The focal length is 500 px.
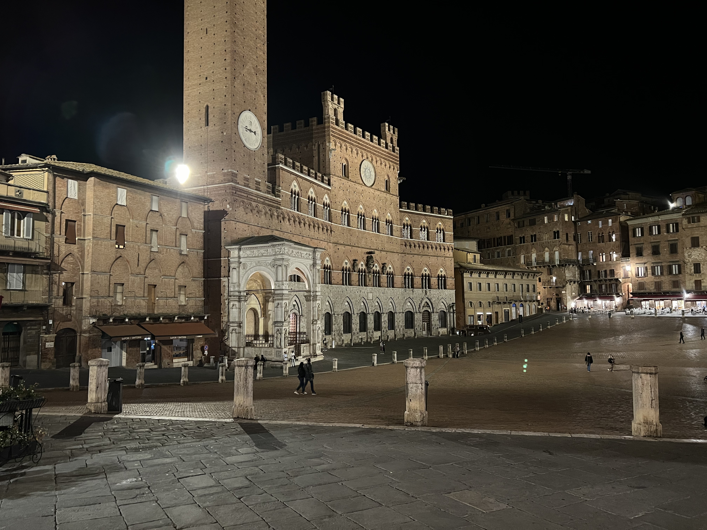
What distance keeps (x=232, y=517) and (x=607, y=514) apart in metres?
4.49

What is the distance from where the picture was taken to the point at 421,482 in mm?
7160

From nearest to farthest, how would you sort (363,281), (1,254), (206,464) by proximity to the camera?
(206,464) < (1,254) < (363,281)

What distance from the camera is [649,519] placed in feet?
19.3

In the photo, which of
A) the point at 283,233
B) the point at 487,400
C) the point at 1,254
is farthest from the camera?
the point at 283,233

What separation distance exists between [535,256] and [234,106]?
5620 centimetres

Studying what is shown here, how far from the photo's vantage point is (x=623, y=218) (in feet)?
231

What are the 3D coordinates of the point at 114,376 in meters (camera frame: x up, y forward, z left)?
(-5.14, 23.05, 10.94)

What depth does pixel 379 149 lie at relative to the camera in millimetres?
53594

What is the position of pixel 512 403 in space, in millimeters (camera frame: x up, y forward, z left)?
(-4496, 16250, -5153)

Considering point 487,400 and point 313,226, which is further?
point 313,226

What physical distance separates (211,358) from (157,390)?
36.4 ft

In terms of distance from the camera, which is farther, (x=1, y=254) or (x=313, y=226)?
(x=313, y=226)

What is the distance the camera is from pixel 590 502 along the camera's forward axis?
21.0 feet

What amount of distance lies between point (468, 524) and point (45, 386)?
1945cm

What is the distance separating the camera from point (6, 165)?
24953 mm

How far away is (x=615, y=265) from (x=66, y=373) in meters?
68.7

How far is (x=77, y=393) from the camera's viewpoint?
18297 mm

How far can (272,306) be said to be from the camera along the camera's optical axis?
111ft

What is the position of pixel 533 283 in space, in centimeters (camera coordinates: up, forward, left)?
(-265, 7081, -2535)

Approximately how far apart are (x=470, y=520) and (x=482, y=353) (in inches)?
1370

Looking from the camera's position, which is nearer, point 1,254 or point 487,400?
point 487,400

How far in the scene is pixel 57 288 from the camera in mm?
24750
